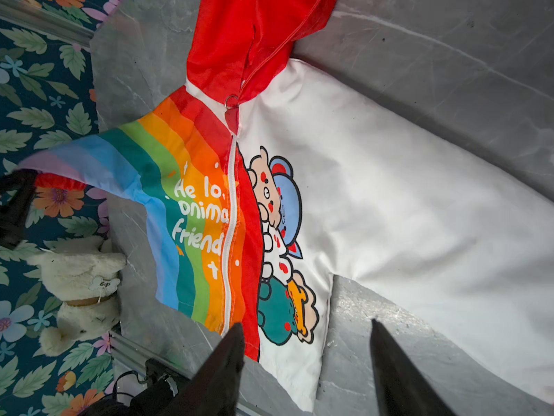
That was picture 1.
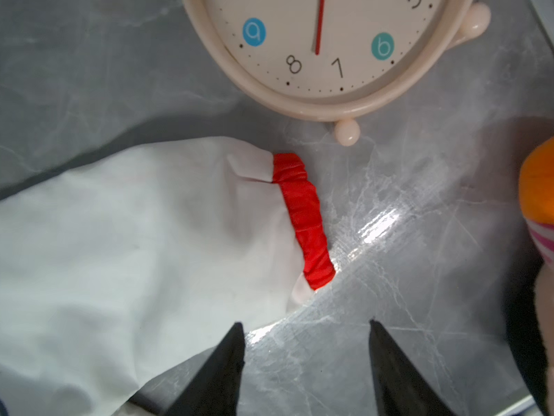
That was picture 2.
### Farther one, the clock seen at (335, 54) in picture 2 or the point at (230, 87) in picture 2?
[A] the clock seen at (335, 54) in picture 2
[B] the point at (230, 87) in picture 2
B

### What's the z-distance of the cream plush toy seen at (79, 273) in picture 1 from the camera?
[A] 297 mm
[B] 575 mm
B

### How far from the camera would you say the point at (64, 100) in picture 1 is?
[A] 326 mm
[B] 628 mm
B

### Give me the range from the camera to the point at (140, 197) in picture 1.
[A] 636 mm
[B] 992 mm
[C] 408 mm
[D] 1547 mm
C

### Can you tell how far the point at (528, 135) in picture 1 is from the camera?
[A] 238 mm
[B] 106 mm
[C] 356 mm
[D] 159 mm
D

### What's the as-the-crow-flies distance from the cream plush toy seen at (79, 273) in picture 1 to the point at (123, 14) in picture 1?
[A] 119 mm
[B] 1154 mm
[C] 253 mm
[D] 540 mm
D

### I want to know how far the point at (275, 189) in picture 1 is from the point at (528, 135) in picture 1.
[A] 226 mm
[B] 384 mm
A

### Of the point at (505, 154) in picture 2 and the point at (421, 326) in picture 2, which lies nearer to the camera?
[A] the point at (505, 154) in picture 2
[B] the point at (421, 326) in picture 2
A

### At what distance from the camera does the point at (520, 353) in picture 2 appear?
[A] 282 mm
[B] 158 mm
B

